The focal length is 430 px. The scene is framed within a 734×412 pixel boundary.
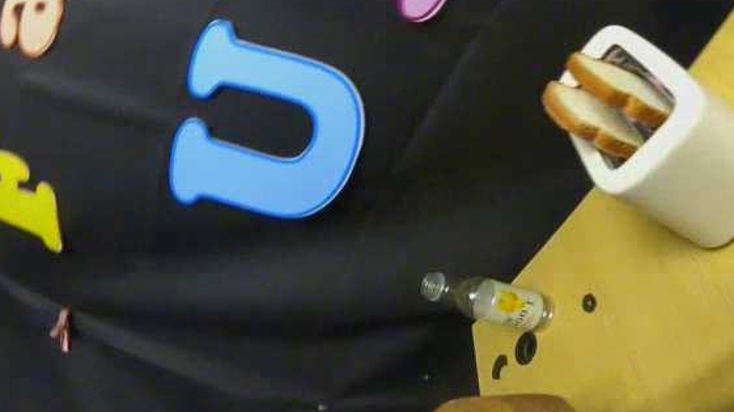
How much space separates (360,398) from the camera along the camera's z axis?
935mm

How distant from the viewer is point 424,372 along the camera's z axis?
0.92 m

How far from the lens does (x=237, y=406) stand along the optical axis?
2.980 feet

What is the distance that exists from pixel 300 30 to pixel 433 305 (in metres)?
0.62

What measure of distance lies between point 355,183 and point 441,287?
24.1cm

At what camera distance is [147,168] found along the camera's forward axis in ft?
2.36

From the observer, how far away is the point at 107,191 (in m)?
0.76

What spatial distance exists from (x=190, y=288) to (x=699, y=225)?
0.91 m

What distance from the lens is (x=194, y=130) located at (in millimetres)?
670

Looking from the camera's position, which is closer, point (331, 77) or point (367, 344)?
point (331, 77)

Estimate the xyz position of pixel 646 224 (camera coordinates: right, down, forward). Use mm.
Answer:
(351, 18, 446)

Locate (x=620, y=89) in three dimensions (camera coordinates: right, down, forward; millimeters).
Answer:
(197, -115, 283)

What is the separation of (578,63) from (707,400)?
389 millimetres

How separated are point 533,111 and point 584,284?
304mm

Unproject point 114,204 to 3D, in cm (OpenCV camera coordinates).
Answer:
(-54.1, -2.1, 77.0)

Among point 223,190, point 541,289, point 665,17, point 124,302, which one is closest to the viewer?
point 665,17

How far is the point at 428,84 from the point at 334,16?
182 millimetres

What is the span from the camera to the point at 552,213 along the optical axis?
2.194 ft

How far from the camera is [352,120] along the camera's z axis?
632 mm

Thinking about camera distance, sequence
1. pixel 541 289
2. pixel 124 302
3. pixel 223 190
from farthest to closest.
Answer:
pixel 124 302
pixel 223 190
pixel 541 289

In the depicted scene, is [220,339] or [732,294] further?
[220,339]

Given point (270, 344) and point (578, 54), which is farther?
point (270, 344)

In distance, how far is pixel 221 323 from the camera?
877 millimetres
